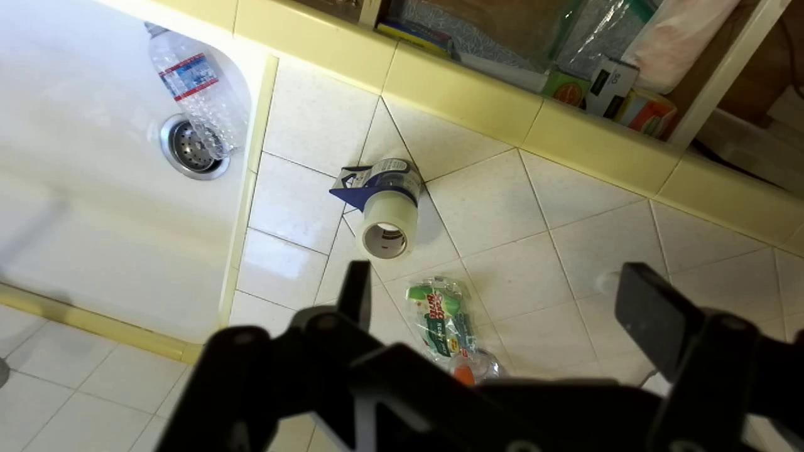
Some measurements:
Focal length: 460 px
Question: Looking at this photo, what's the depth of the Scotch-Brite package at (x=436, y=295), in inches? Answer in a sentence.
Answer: From where the picture was taken, the Scotch-Brite package at (x=436, y=295) is about 22.5 inches away.

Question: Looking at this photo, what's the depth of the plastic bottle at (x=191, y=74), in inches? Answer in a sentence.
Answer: From where the picture was taken, the plastic bottle at (x=191, y=74) is about 24.4 inches away.

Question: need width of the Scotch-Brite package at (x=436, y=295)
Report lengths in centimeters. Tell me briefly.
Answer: The Scotch-Brite package at (x=436, y=295) has a width of 6.9 centimeters.

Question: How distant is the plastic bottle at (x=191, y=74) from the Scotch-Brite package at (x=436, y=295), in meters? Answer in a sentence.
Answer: The Scotch-Brite package at (x=436, y=295) and the plastic bottle at (x=191, y=74) sit about 0.440 meters from each other.

